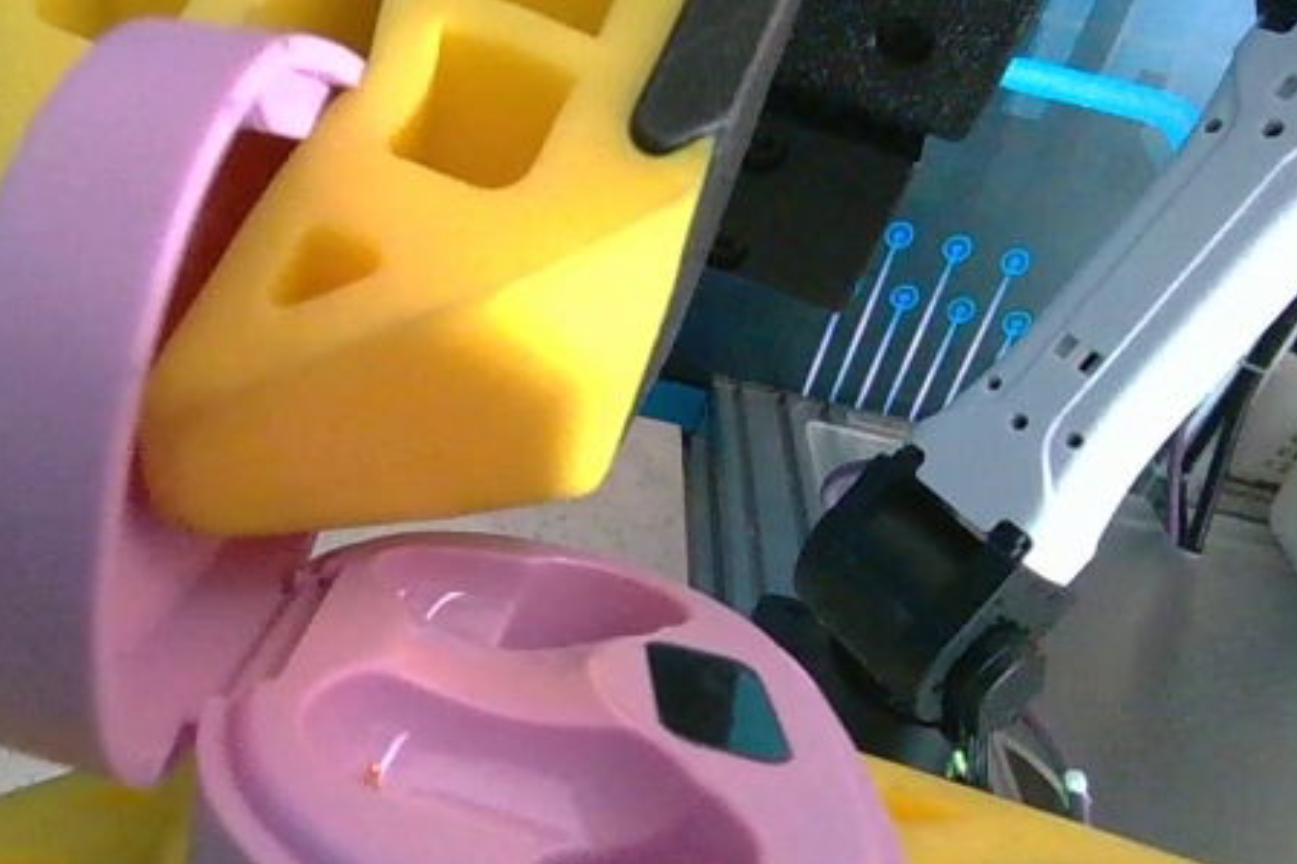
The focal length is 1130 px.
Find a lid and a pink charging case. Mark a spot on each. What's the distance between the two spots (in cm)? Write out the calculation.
Lid: at (88, 622), depth: about 5.1 cm
Pink charging case: at (538, 827), depth: about 6.2 cm
Offset in the image plane: about 2.5 cm
Depth offset = 6.2 - 5.1 = 1.1 cm
Distance = sqrt(offset in the image plane^2 + depth offset^2) = sqrt(2.5^2 + 1.1^2) = 2.7 cm
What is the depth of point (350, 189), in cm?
6.7
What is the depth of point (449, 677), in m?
0.07
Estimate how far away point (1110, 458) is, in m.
0.37
